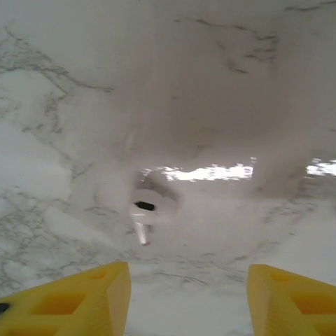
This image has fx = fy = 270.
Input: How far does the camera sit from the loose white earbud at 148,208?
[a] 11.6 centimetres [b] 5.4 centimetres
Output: [a] 11.6 centimetres
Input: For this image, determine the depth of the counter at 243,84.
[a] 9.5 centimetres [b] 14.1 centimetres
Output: [a] 9.5 centimetres
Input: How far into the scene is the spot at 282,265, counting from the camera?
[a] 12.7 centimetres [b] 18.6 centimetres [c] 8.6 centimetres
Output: [a] 12.7 centimetres
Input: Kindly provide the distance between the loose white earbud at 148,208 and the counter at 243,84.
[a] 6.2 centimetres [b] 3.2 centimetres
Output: [a] 6.2 centimetres
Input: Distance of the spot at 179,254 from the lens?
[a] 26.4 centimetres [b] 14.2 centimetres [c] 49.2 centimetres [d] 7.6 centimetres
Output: [b] 14.2 centimetres
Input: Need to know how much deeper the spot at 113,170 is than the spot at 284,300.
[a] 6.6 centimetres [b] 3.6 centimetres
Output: [a] 6.6 centimetres
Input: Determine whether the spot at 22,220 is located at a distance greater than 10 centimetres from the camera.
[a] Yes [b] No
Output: [a] Yes
